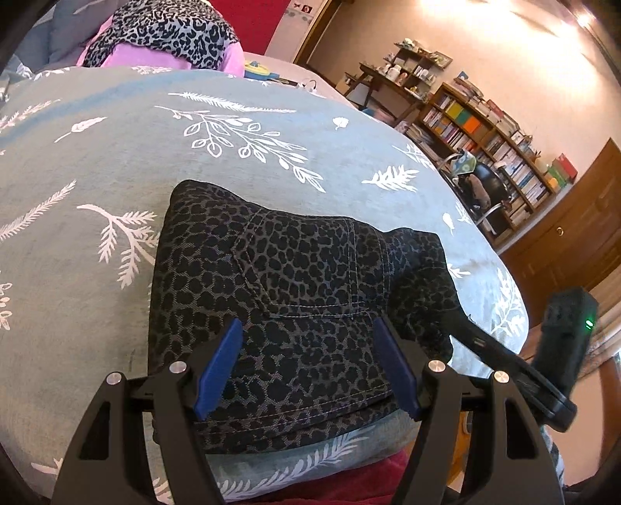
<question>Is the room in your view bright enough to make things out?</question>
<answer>Yes, the room is well lit, with a bright glow on the wall near the top right.</answer>
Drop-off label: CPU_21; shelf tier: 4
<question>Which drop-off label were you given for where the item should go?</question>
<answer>The drop-off label is CPU_21.</answer>
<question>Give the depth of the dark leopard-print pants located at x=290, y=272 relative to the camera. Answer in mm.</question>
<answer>174 millimetres.</answer>
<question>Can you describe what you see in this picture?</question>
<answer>A folded dark leopard-print garment lies on a bed with a leaf-patterned grey-blue cover, between two black gripper arms with blue pads, with a bookshelf, a chair and a wooden door in the background.</answer>
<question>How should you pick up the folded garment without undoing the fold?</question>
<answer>Grip through all the folded layers together and lift it slowly, keeping it level.</answer>
